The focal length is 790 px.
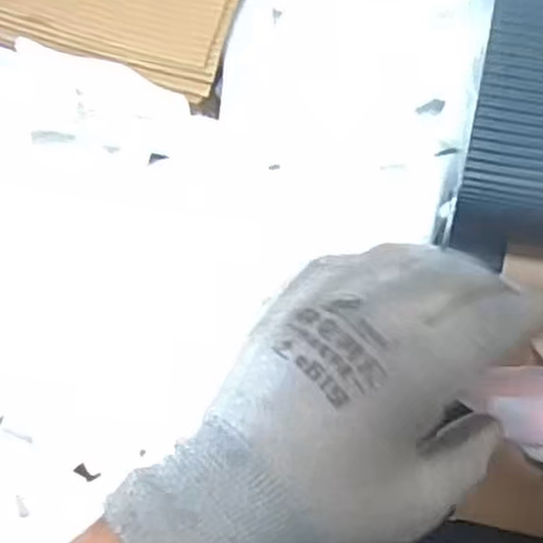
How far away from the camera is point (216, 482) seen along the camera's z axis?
0.803ft

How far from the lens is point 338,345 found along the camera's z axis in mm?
247

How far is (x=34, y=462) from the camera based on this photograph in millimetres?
441

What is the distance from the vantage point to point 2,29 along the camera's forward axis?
42.6 centimetres

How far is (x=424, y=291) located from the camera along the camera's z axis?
260 millimetres

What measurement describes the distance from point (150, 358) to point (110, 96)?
13.5 cm

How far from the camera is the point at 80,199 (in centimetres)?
41.4

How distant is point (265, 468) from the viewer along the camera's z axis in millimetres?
242

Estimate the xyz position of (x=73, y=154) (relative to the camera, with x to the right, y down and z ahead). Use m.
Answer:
(-0.094, -0.056, 0.409)

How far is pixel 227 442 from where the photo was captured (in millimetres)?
251

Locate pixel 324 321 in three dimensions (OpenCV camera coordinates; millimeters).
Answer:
(18, 17, 257)

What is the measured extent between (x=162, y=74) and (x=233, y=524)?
236 millimetres

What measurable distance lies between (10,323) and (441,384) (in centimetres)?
27.3

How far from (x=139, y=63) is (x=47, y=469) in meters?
0.219

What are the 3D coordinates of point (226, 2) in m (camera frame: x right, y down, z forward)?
(-0.019, -0.125, 0.392)

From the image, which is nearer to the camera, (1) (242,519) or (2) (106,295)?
(1) (242,519)

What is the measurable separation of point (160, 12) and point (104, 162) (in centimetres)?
7.6

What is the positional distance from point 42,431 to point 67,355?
4.6cm

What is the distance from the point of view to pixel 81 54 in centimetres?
40.9
